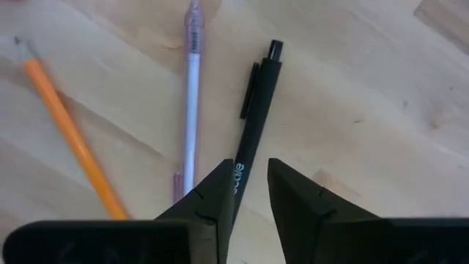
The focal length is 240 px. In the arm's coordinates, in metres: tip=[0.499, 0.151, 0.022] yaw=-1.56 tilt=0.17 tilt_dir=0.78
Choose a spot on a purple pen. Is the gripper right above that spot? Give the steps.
Purple pen: at (194, 22)
Spot straight below the gripper: (259, 156)
Error right in the picture ≈ -0.036 m
Error up in the picture ≈ 0.070 m
Picture right, in the arm's axes = (cos(yaw), sin(yaw)) = (cos(-1.56), sin(-1.56)) = (0.011, -1.000)
Picture up, in the arm's axes = (-sin(yaw), cos(yaw)) = (1.000, 0.011)
Move = error right · picture right + error up · picture up = -0.036 · (0.011, -1.000) + 0.070 · (1.000, 0.011) = (0.070, 0.037) m
Target = tip + move = (0.499, 0.151) + (0.070, 0.037) = (0.569, 0.188) m
Length of the move = √(0.070² + 0.037²) = 0.079 m
Lined up (within 0.02 m)? 0.079 ≥ 0.02, so no
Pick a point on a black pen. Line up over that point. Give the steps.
Black pen: at (264, 73)
Spot straight below the gripper: (259, 156)
Error right in the picture ≈ 0.001 m
Error up in the picture ≈ 0.044 m
Picture right, in the arm's axes = (cos(yaw), sin(yaw)) = (cos(-1.56), sin(-1.56)) = (0.011, -1.000)
Picture up, in the arm's axes = (-sin(yaw), cos(yaw)) = (1.000, 0.011)
Move = error right · picture right + error up · picture up = 0.001 · (0.011, -1.000) + 0.044 · (1.000, 0.011) = (0.044, -0.001) m
Target = tip + move = (0.499, 0.151) + (0.044, -0.001) = (0.543, 0.150) m
Length of the move = √(0.044² + (-0.001)²) = 0.044 m
Lined up to begin with (within 0.02 m)? 0.044 ≥ 0.02, so no
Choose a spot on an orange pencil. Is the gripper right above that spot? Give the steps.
Orange pencil: at (34, 70)
Spot straight below the gripper: (259, 156)
Error right in the picture ≈ -0.142 m
Error up in the picture ≈ 0.046 m
Picture right, in the arm's axes = (cos(yaw), sin(yaw)) = (cos(-1.56), sin(-1.56)) = (0.011, -1.000)
Picture up, in the arm's axes = (-sin(yaw), cos(yaw)) = (1.000, 0.011)
Move = error right · picture right + error up · picture up = -0.142 · (0.011, -1.000) + 0.046 · (1.000, 0.011) = (0.044, 0.143) m
Target = tip + move = (0.499, 0.151) + (0.044, 0.143) = (0.543, 0.294) m
Length of the move = √(0.044² + 0.143²) = 0.150 m
Lined up (within 0.02 m)? 0.150 ≥ 0.02, so no
